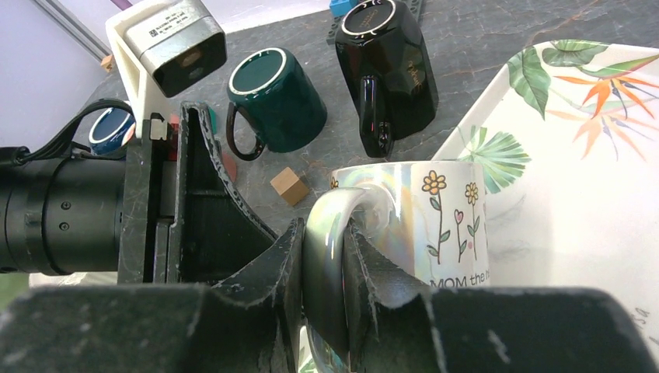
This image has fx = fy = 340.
Report the depth value at the mug near <275, 100>. Use a full sentence. -> From the viewpoint of this photo, the mug near <275, 100> is 13.2 inches away.
I need the width of the mug near <275, 100>. Use a full sentence. -> A gripper closing on the mug near <275, 100> needs an opening of about 4.1 inches.
Please determine how far apart the mug near <275, 100> and the leaf-print tray near <556, 128> are. Reply in plain English. -> Straight-line distance, the mug near <275, 100> to the leaf-print tray near <556, 128>: 9.9 inches.
